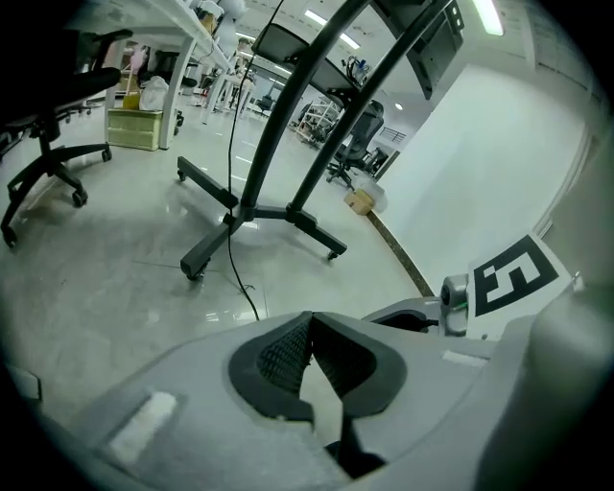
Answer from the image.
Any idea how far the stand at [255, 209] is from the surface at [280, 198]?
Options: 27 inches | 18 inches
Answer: 18 inches
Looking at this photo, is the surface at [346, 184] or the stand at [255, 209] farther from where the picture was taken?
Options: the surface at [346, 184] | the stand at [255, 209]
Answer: the surface at [346, 184]
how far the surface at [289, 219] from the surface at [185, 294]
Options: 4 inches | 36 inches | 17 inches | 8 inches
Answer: 17 inches
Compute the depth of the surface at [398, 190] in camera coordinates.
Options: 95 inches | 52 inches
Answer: 52 inches
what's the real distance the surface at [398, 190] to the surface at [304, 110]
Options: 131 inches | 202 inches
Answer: 202 inches
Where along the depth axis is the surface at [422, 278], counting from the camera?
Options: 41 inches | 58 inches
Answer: 41 inches
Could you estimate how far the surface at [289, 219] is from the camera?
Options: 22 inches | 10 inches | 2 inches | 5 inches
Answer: 22 inches
